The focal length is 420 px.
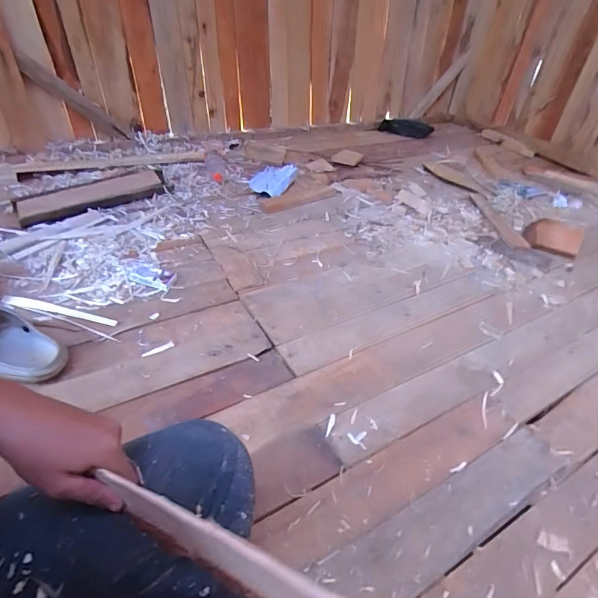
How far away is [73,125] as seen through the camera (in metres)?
1.39

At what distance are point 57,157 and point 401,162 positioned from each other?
125.1 cm

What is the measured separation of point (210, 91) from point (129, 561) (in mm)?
1616

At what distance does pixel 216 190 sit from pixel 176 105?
473mm

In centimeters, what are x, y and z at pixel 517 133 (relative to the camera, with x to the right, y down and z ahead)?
(109.8, -83.0, 204.0)

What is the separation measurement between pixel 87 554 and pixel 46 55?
1.47 meters

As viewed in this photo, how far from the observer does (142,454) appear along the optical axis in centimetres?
42.1

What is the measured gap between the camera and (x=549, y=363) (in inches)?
35.41

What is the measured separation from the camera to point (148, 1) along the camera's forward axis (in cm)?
138.6

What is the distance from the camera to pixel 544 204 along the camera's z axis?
58.76 inches

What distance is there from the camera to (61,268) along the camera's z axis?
3.253ft

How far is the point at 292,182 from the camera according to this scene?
1.42 m

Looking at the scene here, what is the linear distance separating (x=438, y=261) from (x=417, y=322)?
0.28 m

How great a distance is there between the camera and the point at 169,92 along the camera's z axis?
5.039 ft

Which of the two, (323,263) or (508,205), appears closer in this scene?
(323,263)

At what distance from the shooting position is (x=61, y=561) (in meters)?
0.37

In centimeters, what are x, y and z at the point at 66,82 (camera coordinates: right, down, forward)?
(-74.8, -69.8, 132.5)

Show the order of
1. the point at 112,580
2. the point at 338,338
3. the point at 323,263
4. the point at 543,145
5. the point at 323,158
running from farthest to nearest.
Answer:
the point at 543,145
the point at 323,158
the point at 323,263
the point at 338,338
the point at 112,580

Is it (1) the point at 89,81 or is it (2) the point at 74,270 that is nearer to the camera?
(2) the point at 74,270

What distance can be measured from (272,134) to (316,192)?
51.3cm

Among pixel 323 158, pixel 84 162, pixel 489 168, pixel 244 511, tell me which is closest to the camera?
pixel 244 511

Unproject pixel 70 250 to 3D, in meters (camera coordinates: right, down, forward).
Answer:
(-0.565, -0.120, 1.037)

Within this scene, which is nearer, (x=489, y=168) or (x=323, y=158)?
(x=323, y=158)
